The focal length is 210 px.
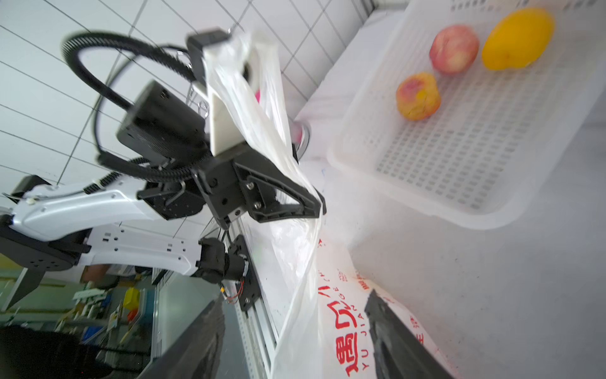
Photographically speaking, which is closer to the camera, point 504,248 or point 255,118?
point 255,118

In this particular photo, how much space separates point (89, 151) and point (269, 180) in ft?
2.167

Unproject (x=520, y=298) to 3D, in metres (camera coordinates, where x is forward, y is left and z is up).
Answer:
(0.245, -0.262, -0.118)

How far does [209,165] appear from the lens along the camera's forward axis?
0.174 m

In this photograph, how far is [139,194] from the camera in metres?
0.275

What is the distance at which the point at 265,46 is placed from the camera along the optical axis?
14.6cm

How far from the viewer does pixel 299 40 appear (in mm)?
631

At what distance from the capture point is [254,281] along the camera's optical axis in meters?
0.529

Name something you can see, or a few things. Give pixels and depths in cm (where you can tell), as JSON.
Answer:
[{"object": "yellow fruit", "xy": [516, 38], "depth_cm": 29.3}, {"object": "printed film", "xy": [341, 311]}, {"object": "white basket", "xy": [459, 183], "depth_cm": 32.6}]

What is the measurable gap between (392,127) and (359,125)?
0.082 meters

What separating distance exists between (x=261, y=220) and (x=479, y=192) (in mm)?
317

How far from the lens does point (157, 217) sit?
0.974ft

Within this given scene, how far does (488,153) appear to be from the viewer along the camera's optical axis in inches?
12.43

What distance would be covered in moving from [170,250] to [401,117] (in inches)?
20.88

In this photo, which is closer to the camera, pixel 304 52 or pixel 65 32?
pixel 65 32

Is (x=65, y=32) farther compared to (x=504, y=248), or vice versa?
(x=65, y=32)

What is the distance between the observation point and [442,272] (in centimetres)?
30.1

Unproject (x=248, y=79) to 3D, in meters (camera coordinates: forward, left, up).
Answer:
(0.144, 0.032, 0.070)
